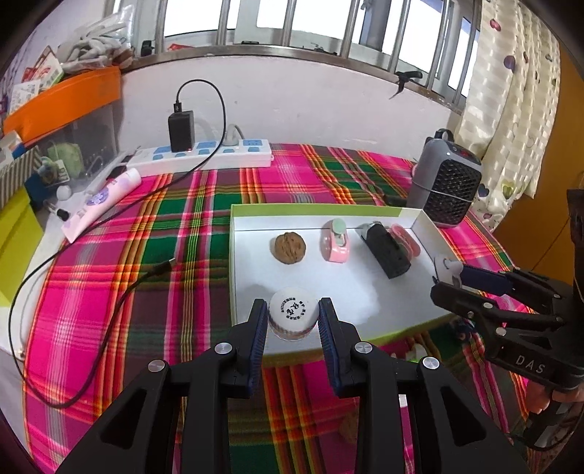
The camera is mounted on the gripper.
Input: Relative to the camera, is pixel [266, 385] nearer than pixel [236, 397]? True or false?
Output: False.
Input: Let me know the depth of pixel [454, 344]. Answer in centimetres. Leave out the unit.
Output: 16.6
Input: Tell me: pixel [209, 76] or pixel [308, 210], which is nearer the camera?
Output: pixel [308, 210]
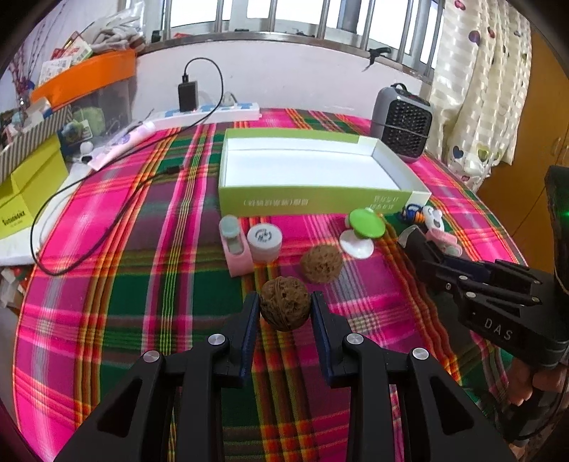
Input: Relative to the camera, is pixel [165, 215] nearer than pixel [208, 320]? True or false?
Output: False.
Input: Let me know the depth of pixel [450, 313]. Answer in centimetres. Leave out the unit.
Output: 15.0
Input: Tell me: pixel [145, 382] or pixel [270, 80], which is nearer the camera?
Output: pixel [145, 382]
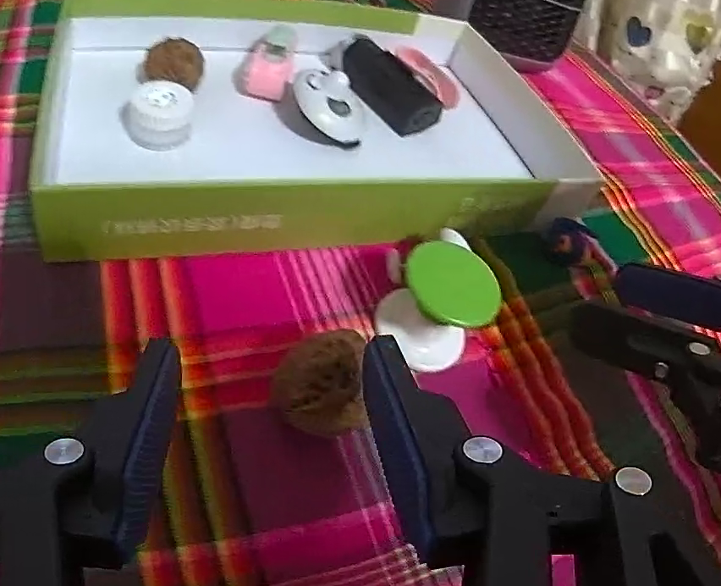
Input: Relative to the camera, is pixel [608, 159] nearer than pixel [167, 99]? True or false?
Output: False.
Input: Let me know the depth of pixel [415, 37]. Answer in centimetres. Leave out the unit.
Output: 29.2
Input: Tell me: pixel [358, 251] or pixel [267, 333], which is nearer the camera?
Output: pixel [267, 333]
